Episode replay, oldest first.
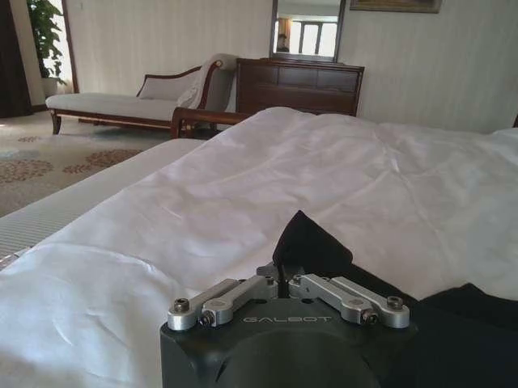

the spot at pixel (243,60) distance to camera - 295 centimeters.
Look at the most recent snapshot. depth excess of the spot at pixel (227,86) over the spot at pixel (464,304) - 277 centimeters.
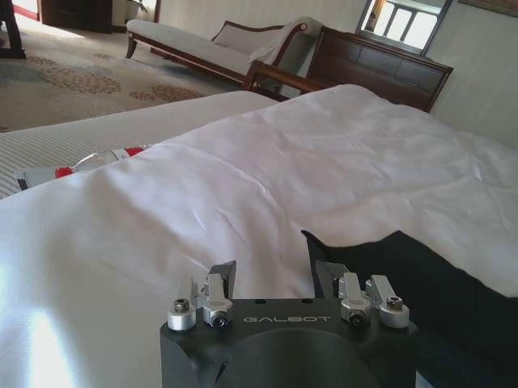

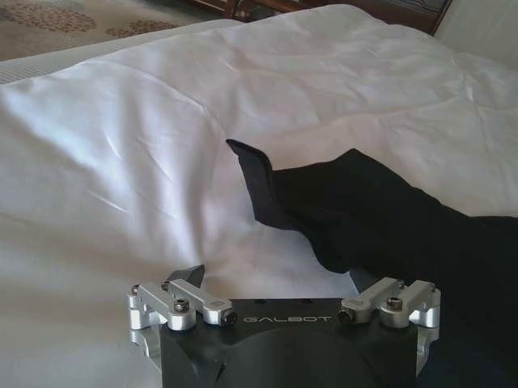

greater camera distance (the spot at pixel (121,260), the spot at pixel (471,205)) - The spot at pixel (471,205).
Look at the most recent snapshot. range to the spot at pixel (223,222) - 22 centimeters.
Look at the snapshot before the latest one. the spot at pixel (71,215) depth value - 21 centimeters.
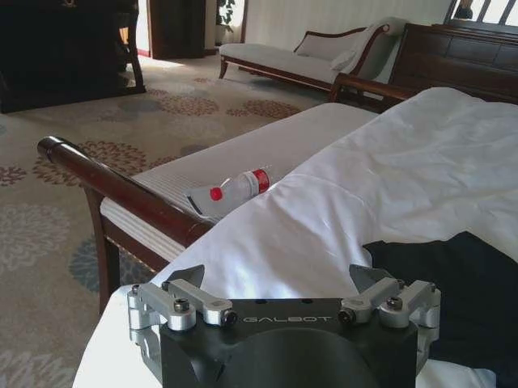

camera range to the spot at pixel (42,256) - 114 centimeters.
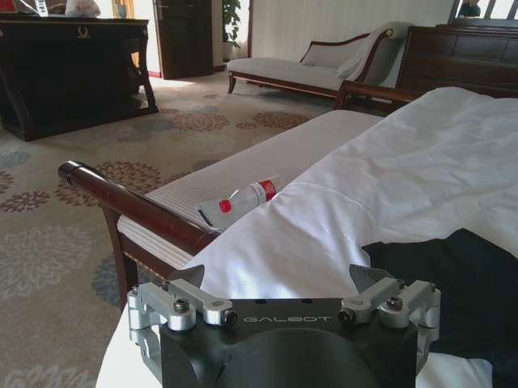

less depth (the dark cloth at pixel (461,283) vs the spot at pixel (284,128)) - The dark cloth at pixel (461,283).
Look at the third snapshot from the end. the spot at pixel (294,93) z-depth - 39 centimeters.
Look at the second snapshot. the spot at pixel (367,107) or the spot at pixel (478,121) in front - The spot at pixel (367,107).
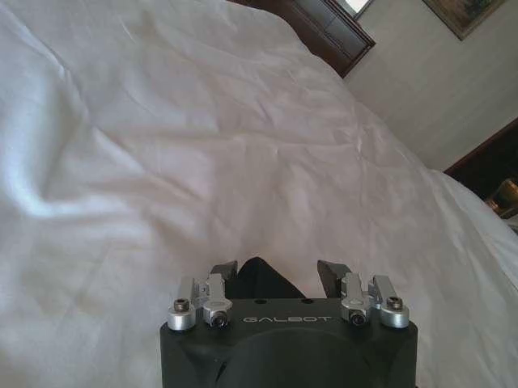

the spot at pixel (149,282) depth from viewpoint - 18 centimeters.
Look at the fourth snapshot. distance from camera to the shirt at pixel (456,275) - 41 centimeters.
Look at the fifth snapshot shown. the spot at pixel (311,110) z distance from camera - 336 centimeters.
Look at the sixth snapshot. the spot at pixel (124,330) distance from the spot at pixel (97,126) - 14 centimeters.
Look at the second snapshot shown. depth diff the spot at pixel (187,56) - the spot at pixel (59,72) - 73 centimeters.
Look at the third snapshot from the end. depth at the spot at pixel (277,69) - 333 centimeters.
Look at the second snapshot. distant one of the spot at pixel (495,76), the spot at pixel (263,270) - The spot at pixel (495,76).
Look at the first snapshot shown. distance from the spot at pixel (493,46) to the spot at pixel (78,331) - 382 centimeters.
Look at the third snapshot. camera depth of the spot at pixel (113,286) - 17 centimeters.
